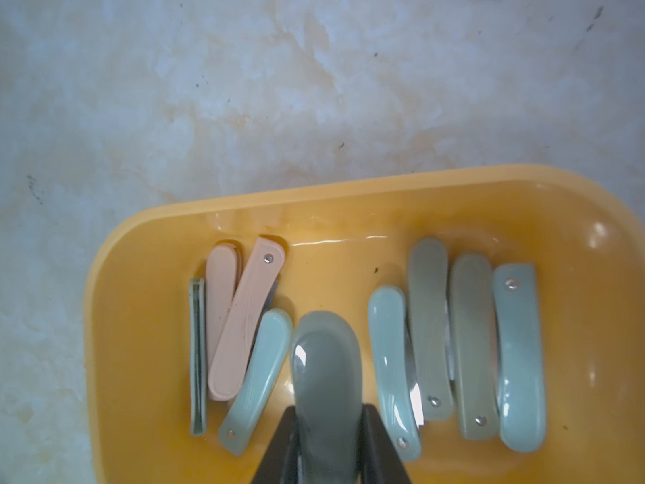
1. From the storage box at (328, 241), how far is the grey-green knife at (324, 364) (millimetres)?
94 mm
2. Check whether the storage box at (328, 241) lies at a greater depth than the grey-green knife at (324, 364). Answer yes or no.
yes
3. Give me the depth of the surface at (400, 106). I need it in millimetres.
170 mm
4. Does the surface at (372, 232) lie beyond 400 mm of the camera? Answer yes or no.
no
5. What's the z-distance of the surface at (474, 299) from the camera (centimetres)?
14.6 cm
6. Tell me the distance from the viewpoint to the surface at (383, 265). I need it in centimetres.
16.8 cm
